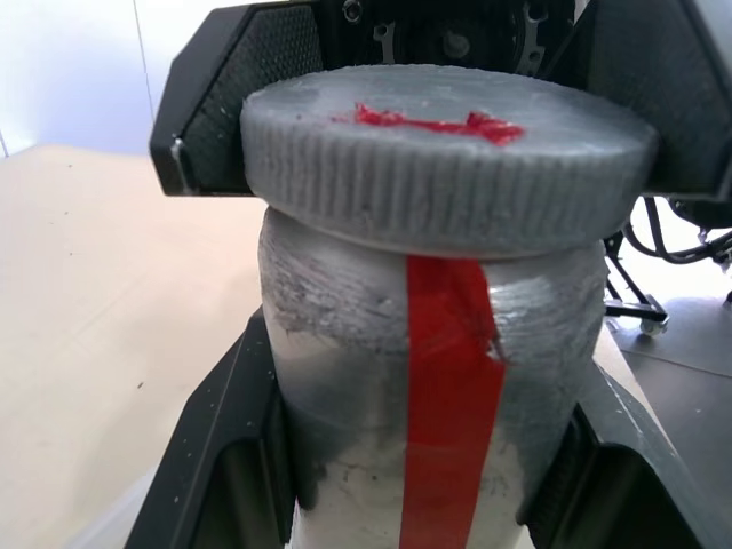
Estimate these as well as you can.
dist point <17, 423> to point <257, 54> (cm) ... 29
point <257, 54> z distance from camera (cm) ... 6
nearest to cam (point <572, 466>|point <528, 61>) ... point <572, 466>
farther from camera (point <319, 262> vs point <17, 423>) ... point <17, 423>
camera range to point <370, 289> (cm) ... 5
